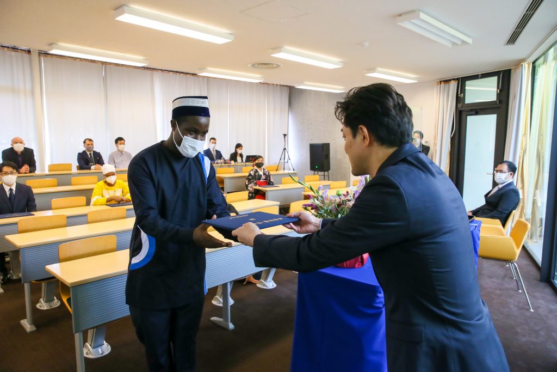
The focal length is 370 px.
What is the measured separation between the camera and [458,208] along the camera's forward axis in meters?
1.10

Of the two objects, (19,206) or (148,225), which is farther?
(19,206)

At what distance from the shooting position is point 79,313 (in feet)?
7.70

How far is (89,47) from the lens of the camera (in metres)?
6.20

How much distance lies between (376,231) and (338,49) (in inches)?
230

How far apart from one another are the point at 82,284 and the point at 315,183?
5.49 meters

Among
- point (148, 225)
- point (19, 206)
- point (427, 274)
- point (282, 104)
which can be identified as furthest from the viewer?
point (282, 104)

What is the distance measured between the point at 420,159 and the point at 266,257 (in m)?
0.58

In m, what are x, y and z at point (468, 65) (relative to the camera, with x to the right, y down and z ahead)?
(3.90, -2.47, 7.51)

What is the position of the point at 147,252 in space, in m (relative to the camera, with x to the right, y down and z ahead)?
(-0.62, 0.32, 1.74)

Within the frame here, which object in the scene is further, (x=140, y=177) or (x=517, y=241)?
(x=517, y=241)

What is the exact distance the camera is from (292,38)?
5602 mm

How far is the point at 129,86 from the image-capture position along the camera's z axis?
9.66 meters

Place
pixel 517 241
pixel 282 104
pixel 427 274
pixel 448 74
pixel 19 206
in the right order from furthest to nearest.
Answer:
pixel 282 104, pixel 448 74, pixel 19 206, pixel 517 241, pixel 427 274

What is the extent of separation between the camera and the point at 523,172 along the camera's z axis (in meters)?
6.45

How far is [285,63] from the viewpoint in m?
7.39

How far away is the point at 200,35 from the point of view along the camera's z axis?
209 inches

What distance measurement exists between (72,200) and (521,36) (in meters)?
6.82

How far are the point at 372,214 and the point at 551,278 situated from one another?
4641mm

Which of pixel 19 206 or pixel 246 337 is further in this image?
pixel 19 206

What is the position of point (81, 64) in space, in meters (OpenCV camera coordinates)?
(-4.79, -2.94, 8.88)

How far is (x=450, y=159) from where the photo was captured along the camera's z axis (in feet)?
29.3

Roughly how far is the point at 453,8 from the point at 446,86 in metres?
5.06
